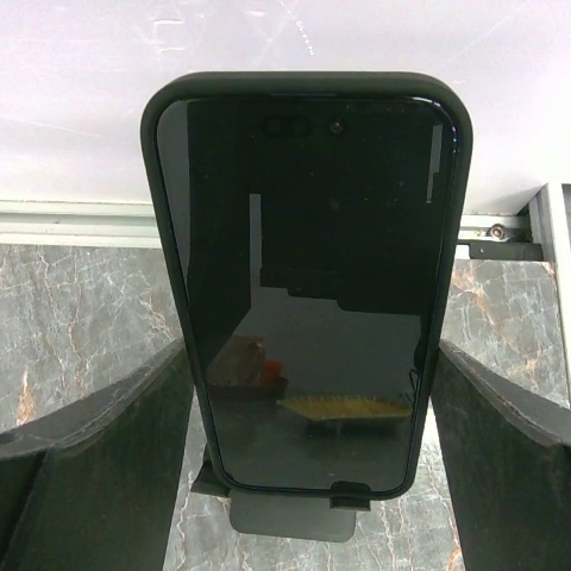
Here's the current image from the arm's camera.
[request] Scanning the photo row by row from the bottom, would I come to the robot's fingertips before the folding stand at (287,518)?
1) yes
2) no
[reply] 2) no
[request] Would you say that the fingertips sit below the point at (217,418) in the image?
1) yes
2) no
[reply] 2) no
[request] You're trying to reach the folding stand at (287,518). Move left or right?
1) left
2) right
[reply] 1) left
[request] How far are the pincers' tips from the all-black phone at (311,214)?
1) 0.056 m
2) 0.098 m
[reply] 1) 0.056 m
